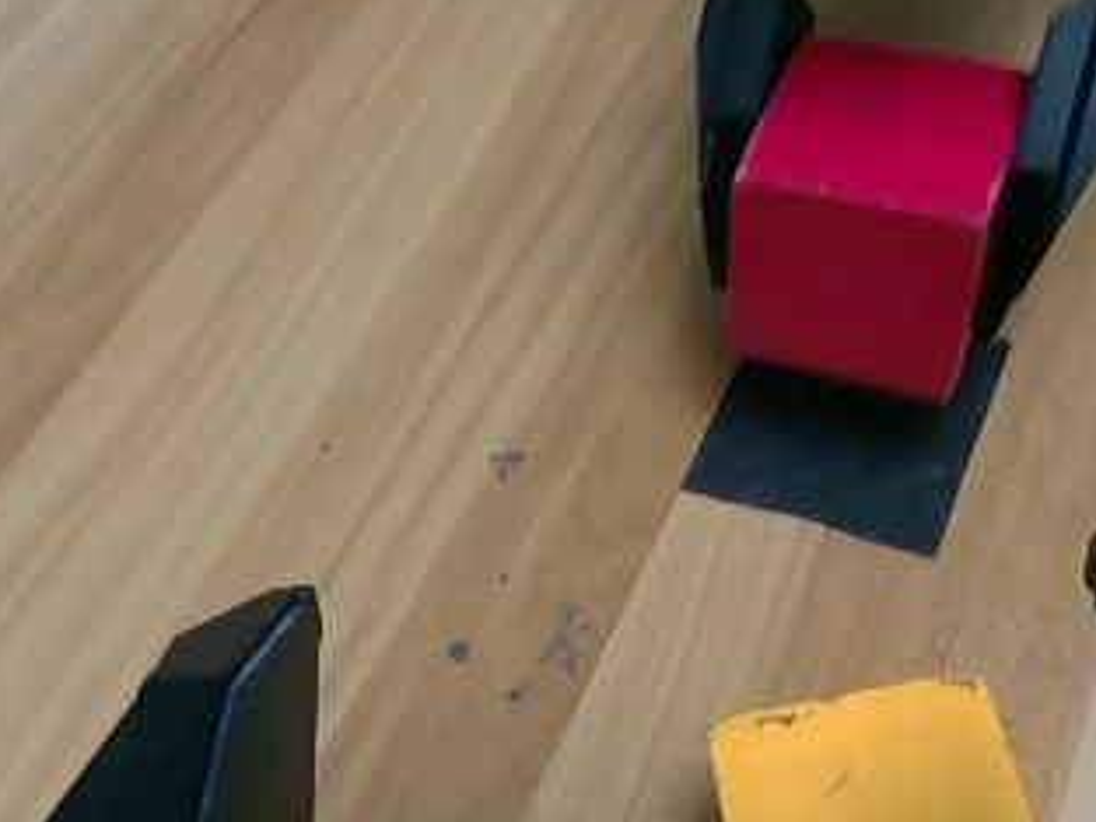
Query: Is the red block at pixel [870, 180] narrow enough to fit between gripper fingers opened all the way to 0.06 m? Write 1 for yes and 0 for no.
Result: 1
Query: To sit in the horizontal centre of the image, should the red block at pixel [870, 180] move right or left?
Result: left
